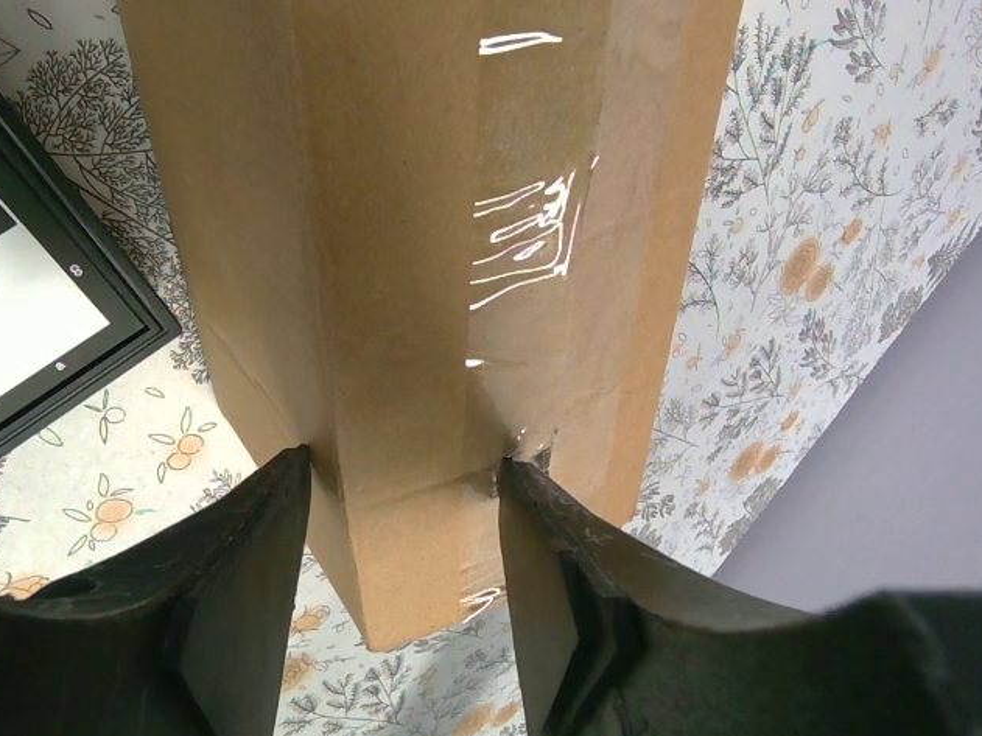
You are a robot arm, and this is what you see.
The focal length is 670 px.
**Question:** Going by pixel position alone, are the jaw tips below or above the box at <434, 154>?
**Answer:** Below.

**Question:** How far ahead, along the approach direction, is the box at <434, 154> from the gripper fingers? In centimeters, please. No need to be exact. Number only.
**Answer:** 1

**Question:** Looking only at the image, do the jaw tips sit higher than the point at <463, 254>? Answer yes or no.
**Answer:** No.

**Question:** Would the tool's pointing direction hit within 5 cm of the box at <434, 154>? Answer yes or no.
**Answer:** No.

